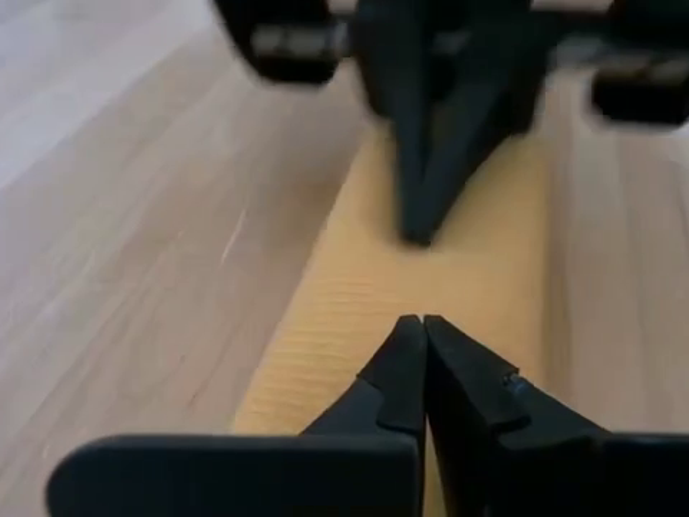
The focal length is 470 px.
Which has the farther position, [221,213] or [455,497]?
[221,213]

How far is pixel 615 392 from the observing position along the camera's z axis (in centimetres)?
15.6

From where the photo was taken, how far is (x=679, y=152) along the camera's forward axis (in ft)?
0.816

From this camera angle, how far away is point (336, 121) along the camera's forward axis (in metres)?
0.271

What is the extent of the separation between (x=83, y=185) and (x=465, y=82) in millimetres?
186

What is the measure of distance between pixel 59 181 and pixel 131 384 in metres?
0.128

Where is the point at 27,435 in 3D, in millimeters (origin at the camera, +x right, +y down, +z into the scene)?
(-101, 57, 154)

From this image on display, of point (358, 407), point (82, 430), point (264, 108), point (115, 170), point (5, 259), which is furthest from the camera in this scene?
point (264, 108)

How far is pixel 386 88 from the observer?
6.52 inches

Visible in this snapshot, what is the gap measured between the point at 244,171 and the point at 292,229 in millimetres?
50

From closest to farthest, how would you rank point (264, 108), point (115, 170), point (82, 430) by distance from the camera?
1. point (82, 430)
2. point (115, 170)
3. point (264, 108)

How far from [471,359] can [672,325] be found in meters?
0.142

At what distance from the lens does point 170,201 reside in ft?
0.742

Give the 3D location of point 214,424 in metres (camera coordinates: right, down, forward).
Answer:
(-0.042, 0.054, 0.154)

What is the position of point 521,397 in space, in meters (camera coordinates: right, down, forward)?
(0.026, 0.020, 0.065)

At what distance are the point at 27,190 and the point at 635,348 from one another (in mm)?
279

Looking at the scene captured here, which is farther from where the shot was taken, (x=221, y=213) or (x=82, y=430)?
(x=221, y=213)

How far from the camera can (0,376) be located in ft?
0.550

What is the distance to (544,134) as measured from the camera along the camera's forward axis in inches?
10.23

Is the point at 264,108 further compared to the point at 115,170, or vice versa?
the point at 264,108

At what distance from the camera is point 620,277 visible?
190mm

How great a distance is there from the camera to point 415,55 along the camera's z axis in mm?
163

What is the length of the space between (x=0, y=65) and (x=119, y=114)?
11.2 centimetres
